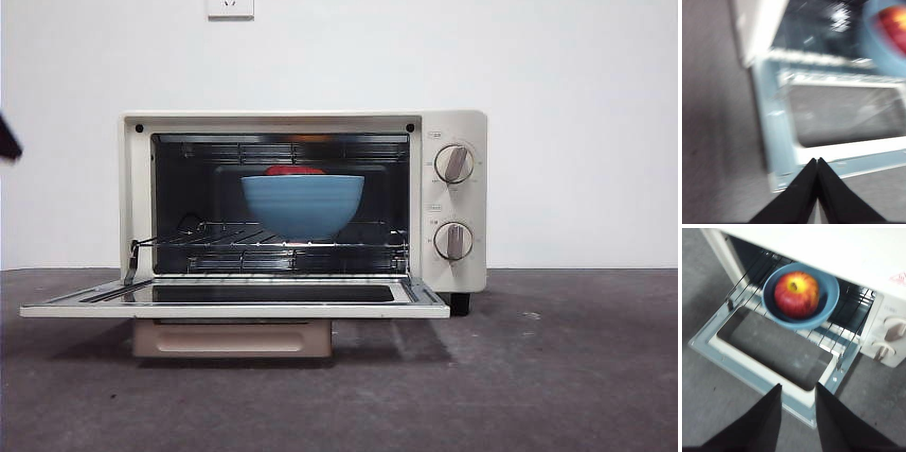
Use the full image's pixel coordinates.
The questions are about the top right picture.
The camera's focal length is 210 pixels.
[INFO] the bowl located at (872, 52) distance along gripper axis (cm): 23.3
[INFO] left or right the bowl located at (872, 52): right
